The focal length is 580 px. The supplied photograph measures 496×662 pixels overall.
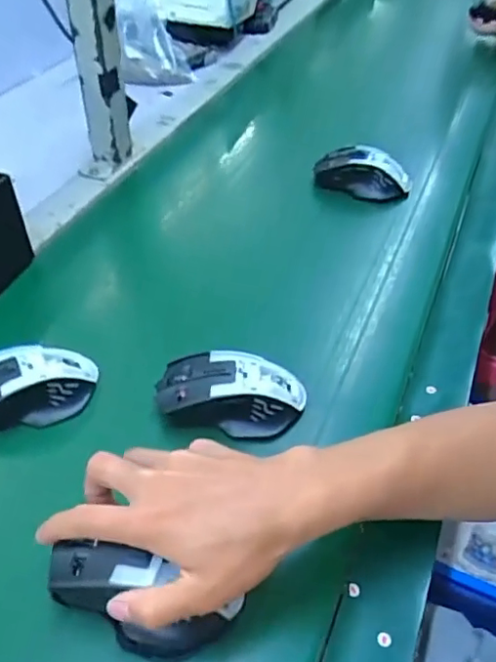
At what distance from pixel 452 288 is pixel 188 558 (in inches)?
16.69

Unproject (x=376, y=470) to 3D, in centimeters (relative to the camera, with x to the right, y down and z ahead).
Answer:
(7.6, 8.4, 33.2)

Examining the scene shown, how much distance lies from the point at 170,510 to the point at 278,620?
4.62 inches

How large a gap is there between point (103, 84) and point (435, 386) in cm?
50.4

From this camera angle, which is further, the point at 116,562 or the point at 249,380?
the point at 249,380

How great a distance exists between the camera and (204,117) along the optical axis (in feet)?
3.09

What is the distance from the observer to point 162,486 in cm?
31.5

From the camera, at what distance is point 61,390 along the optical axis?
0.45 meters

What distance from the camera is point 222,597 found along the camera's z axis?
28.8 centimetres

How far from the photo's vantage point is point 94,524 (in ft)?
1.02

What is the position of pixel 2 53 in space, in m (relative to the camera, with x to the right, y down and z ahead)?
(-0.375, -0.410, 0.960)

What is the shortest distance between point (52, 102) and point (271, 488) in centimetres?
82.3

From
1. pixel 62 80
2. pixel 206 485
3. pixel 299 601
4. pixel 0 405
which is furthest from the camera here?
pixel 62 80

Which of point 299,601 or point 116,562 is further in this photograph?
point 299,601

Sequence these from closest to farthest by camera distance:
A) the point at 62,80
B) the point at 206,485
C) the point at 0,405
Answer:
the point at 206,485 < the point at 0,405 < the point at 62,80

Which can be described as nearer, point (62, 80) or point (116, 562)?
point (116, 562)

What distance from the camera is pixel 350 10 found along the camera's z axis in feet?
4.87

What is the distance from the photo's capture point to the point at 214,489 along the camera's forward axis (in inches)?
12.26

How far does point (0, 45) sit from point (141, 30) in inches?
8.44

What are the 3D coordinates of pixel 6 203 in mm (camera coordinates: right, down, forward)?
(-229, -114, 573)

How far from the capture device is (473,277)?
621 millimetres

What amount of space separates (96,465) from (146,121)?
65.1cm

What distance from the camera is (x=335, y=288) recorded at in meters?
0.89
